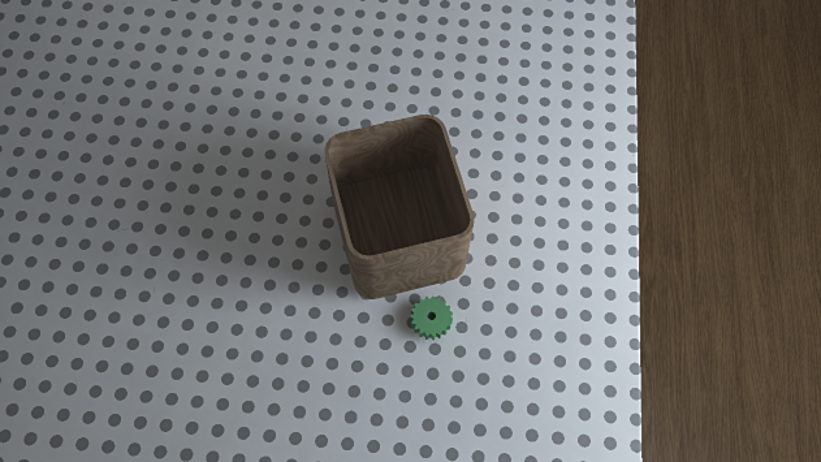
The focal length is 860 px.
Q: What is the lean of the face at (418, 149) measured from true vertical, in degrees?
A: 0
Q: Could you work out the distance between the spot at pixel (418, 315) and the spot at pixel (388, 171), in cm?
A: 13.8
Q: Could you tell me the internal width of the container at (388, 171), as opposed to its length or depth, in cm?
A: 9.5
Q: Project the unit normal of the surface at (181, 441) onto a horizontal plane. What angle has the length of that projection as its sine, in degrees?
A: 0
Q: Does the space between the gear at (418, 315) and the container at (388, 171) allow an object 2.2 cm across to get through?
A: No.
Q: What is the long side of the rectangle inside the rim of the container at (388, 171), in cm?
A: 10.8
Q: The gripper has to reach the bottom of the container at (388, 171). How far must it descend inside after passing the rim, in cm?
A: 9.2
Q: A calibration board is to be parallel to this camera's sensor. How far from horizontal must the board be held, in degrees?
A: 23
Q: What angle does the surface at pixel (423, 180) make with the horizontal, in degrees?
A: 0
